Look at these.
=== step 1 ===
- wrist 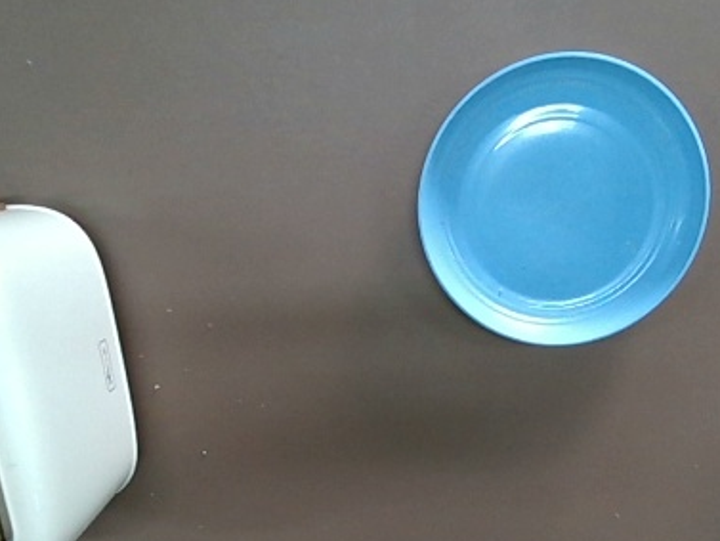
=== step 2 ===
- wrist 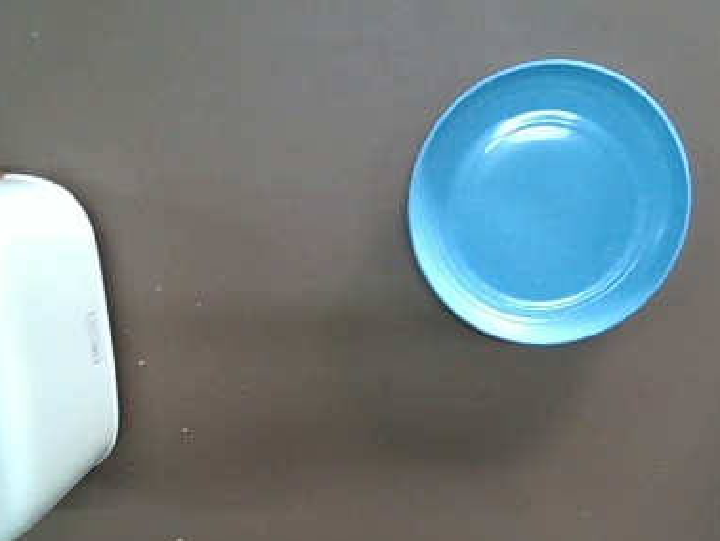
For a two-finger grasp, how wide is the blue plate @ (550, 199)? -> 199 millimetres.
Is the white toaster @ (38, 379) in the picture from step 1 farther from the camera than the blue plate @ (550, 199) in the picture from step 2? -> No.
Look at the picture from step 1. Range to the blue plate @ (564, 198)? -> 524 millimetres.
